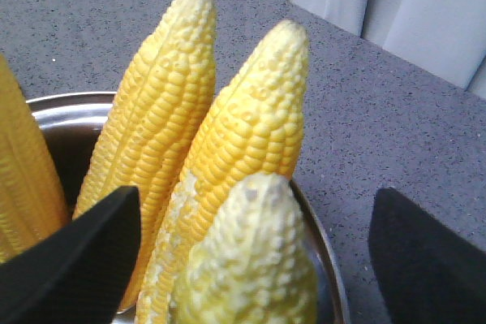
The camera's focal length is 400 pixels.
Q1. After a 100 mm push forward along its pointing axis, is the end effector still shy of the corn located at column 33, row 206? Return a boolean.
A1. false

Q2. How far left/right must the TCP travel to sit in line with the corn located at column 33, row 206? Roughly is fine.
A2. 108 mm to the left

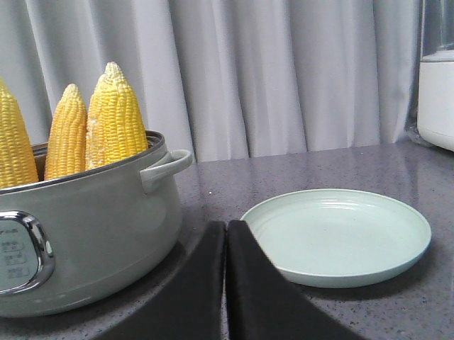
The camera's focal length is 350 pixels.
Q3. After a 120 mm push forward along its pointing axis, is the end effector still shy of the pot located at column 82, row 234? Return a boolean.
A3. true

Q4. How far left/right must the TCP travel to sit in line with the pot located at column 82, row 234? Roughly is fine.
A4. 125 mm to the left

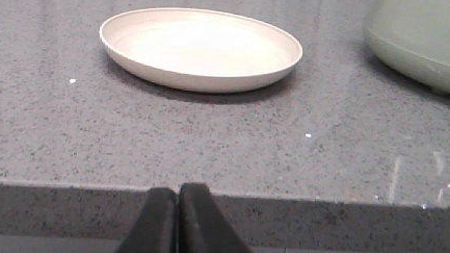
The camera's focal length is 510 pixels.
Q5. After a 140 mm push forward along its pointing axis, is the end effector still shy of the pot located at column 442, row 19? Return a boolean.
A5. true

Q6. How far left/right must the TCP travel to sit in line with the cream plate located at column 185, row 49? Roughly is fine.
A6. 18 mm to the right

